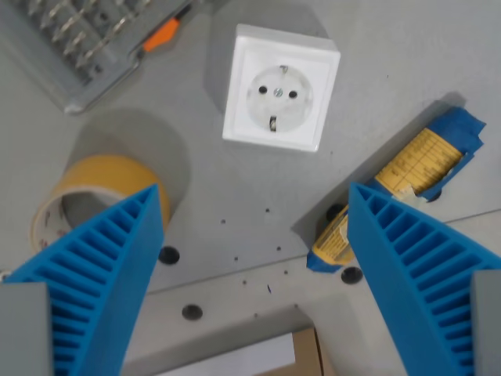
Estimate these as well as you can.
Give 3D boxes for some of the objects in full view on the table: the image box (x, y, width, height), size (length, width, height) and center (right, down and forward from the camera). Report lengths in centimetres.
- white power socket: [223, 24, 118, 128]; [6.3, 6.0, 5.0]; [1.7, -6.5, 30.1] cm

